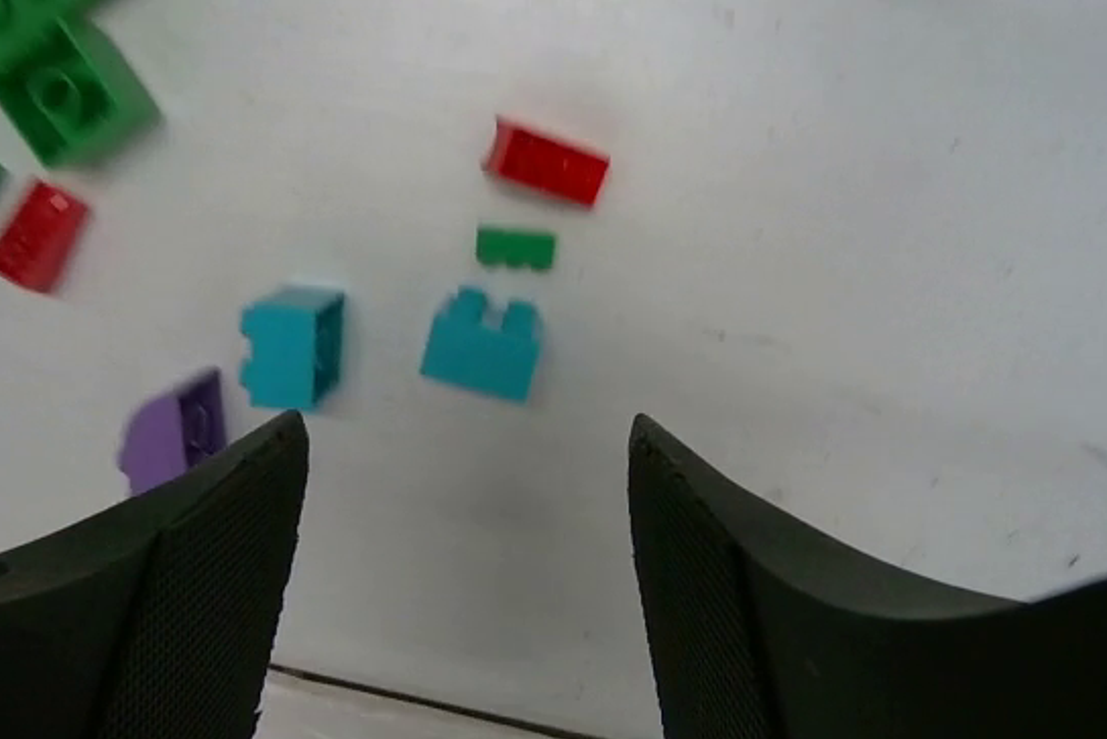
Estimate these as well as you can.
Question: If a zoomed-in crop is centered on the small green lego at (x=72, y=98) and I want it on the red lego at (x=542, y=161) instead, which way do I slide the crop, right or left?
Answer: Right

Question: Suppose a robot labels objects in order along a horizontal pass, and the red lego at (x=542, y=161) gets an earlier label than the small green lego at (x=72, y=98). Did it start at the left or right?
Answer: Right

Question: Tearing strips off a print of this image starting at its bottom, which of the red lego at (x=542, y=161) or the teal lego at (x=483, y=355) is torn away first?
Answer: The teal lego

